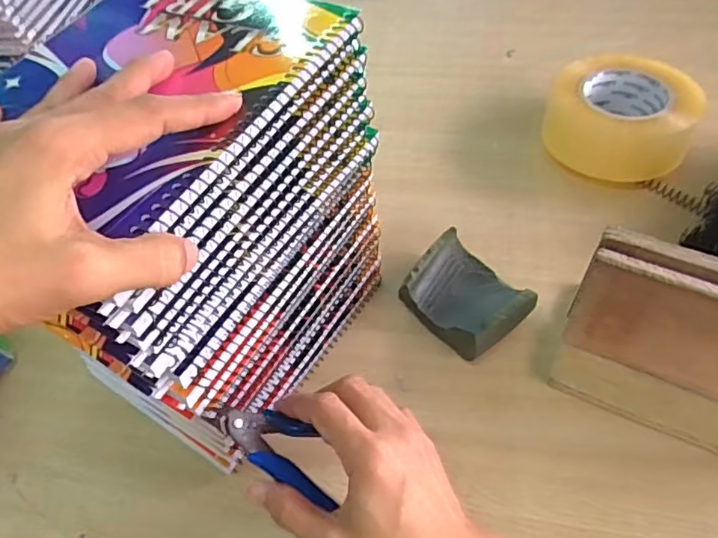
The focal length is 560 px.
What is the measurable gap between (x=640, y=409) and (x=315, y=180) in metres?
0.272

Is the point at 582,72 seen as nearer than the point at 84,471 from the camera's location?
No

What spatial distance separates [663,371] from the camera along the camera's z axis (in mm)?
393

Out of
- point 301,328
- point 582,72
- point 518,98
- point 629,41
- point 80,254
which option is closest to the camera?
point 80,254

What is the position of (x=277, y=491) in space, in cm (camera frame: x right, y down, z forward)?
(-4.3, 11.7, 29.6)

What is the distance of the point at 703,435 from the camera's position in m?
0.373

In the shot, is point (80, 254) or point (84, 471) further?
point (84, 471)

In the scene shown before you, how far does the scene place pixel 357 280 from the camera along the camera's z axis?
44.5cm

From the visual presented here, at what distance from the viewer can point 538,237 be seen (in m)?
0.492

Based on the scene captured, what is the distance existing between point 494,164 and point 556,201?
0.239ft

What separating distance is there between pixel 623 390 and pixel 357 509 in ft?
0.737

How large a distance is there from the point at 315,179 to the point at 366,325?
0.533 ft

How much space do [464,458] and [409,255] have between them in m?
0.175

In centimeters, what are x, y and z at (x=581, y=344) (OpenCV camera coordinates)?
(16.1, 5.5, 40.8)

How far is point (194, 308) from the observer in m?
0.269

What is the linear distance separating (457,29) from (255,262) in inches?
21.07

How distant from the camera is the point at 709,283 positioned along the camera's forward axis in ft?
1.076

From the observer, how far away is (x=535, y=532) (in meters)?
0.356

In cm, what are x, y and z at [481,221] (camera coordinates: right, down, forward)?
(11.1, -4.3, 50.9)

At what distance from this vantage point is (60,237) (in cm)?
18.8

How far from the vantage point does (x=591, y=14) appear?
697mm

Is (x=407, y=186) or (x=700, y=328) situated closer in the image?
(x=700, y=328)

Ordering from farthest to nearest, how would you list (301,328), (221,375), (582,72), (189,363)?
(582,72) → (301,328) → (221,375) → (189,363)
